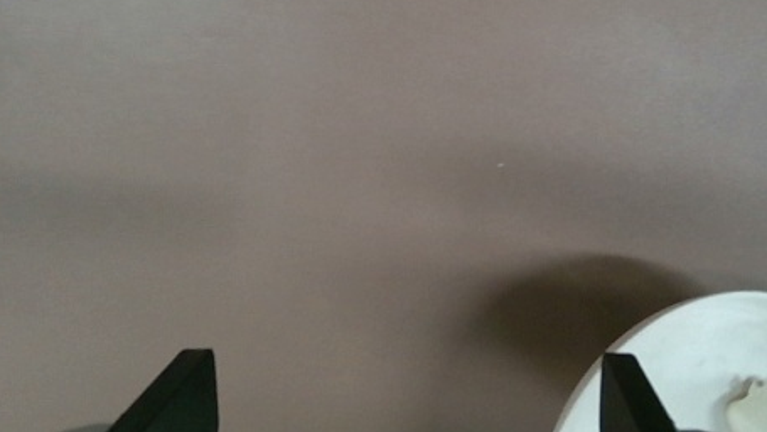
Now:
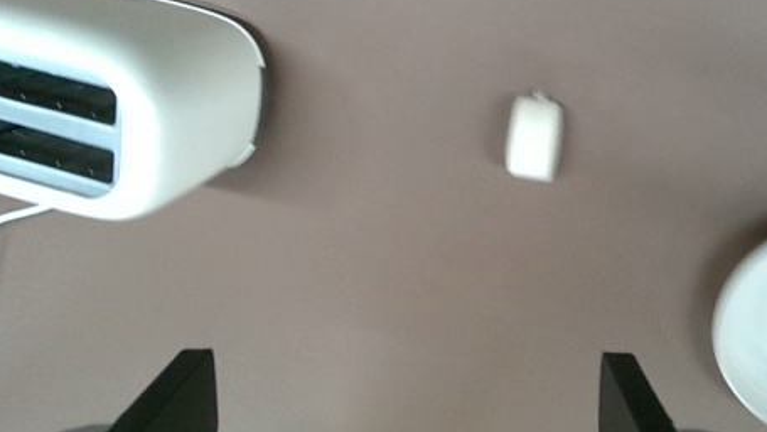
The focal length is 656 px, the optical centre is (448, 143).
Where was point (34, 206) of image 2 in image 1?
out of view
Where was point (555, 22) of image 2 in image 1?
[255, 32]
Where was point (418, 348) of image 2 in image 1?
out of view
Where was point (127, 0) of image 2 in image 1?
out of view
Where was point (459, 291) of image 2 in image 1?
out of view
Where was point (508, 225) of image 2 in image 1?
hidden
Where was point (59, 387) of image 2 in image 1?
out of view
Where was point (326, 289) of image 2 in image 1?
out of view
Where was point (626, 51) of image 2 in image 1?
[362, 73]
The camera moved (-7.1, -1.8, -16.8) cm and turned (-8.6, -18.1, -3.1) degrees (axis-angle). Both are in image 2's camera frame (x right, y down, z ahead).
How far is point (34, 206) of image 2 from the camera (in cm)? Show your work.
In image 1: out of view, so can't triangulate
Depth ≈ 63.9 cm
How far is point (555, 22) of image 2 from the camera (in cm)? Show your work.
In image 1: (255, 32)
Lens distortion: small
With the camera's turn undone = (255, 32) rotated by (8.6, 18.1, 3.1) degrees = (474, -72)
Parallax in y = -72 − 22 = -94 px
Pixels from centre = -72 − 143 = -215 px
Depth = (focal length × move down − pixels from centre × move ahead) ÷ parallax = (656 × (-1.8) − (-215) × (-16.8)) ÷ (-94) = (-1180.8 − 3612) ÷ (-94) = -4792.8 ÷ (-94) = 51.0 cm
